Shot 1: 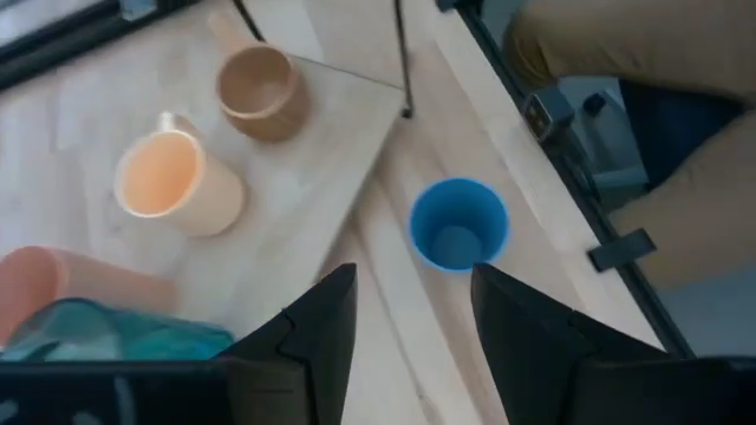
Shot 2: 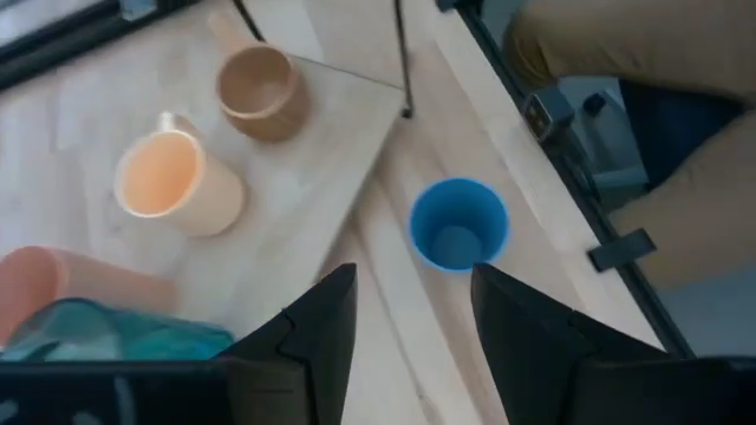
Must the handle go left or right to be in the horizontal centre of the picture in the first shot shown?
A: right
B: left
A
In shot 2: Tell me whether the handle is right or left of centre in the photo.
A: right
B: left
B
